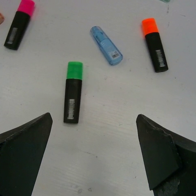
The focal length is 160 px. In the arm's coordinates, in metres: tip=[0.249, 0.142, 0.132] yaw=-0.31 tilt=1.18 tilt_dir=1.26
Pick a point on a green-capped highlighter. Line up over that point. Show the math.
Green-capped highlighter: pixel (72, 92)
Going straight down, the gripper lands at: (96, 131)
Error right in the picture ≈ -0.041 m
Error up in the picture ≈ 0.060 m
Picture right, in the arm's axes = (cos(yaw), sin(yaw)) = (cos(-0.31), sin(-0.31)) = (0.952, -0.305)
Picture up, in the arm's axes = (-sin(yaw), cos(yaw)) = (0.305, 0.952)
Move = error right · picture right + error up · picture up = -0.041 · (0.952, -0.305) + 0.060 · (0.305, 0.952) = (-0.021, 0.070) m
Goal = tip + move = (0.249, 0.142) + (-0.021, 0.070) = (0.228, 0.212) m
Distance to move = √((-0.021)² + 0.070²) = 0.073 m
Lined up to begin with (within 0.02 m)? 0.073 ≥ 0.02, so no
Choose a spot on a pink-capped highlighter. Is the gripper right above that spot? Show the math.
Pink-capped highlighter: pixel (19, 24)
Going straight down, the gripper lands at: (96, 131)
Error right in the picture ≈ -0.146 m
Error up in the picture ≈ 0.190 m
Picture right, in the arm's axes = (cos(yaw), sin(yaw)) = (cos(-0.31), sin(-0.31)) = (0.952, -0.305)
Picture up, in the arm's axes = (-sin(yaw), cos(yaw)) = (0.305, 0.952)
Move = error right · picture right + error up · picture up = -0.146 · (0.952, -0.305) + 0.190 · (0.305, 0.952) = (-0.081, 0.225) m
Goal = tip + move = (0.249, 0.142) + (-0.081, 0.225) = (0.168, 0.367) m
Distance to move = √((-0.081)² + 0.225²) = 0.239 m
Lined up (within 0.02 m)? 0.239 ≥ 0.02, so no
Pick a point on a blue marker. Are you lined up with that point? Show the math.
Blue marker: pixel (106, 45)
Going straight down, the gripper lands at: (96, 131)
Error right in the picture ≈ 0.016 m
Error up in the picture ≈ 0.150 m
Picture right, in the arm's axes = (cos(yaw), sin(yaw)) = (cos(-0.31), sin(-0.31)) = (0.952, -0.305)
Picture up, in the arm's axes = (-sin(yaw), cos(yaw)) = (0.305, 0.952)
Move = error right · picture right + error up · picture up = 0.016 · (0.952, -0.305) + 0.150 · (0.305, 0.952) = (0.061, 0.138) m
Goal = tip + move = (0.249, 0.142) + (0.061, 0.138) = (0.310, 0.280) m
Distance to move = √(0.061² + 0.138²) = 0.151 m
Lined up (within 0.02 m)? 0.151 ≥ 0.02, so no
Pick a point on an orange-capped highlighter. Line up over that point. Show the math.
Orange-capped highlighter: pixel (155, 45)
Going straight down, the gripper lands at: (96, 131)
Error right in the picture ≈ 0.103 m
Error up in the picture ≈ 0.151 m
Picture right, in the arm's axes = (cos(yaw), sin(yaw)) = (cos(-0.31), sin(-0.31)) = (0.952, -0.305)
Picture up, in the arm's axes = (-sin(yaw), cos(yaw)) = (0.305, 0.952)
Move = error right · picture right + error up · picture up = 0.103 · (0.952, -0.305) + 0.151 · (0.305, 0.952) = (0.144, 0.112) m
Goal = tip + move = (0.249, 0.142) + (0.144, 0.112) = (0.393, 0.254) m
Distance to move = √(0.144² + 0.112²) = 0.182 m
Lined up to begin with (within 0.02 m)? 0.182 ≥ 0.02, so no
